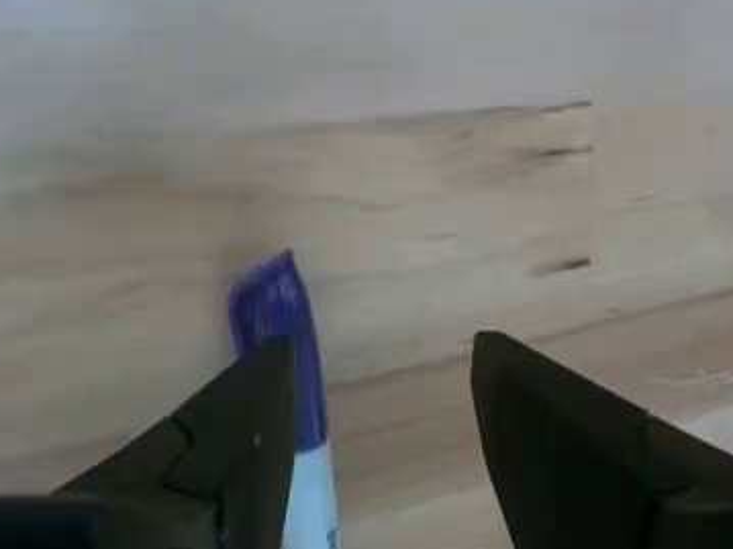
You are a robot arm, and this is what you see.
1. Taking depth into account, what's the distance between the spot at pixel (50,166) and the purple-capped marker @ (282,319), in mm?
49 millimeters
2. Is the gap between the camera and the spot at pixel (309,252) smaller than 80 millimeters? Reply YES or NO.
NO
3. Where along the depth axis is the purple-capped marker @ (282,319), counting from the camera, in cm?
12.6 centimeters
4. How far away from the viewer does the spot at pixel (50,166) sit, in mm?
109 millimeters
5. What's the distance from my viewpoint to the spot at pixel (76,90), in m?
0.109 meters
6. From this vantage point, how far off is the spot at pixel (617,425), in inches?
2.9 inches
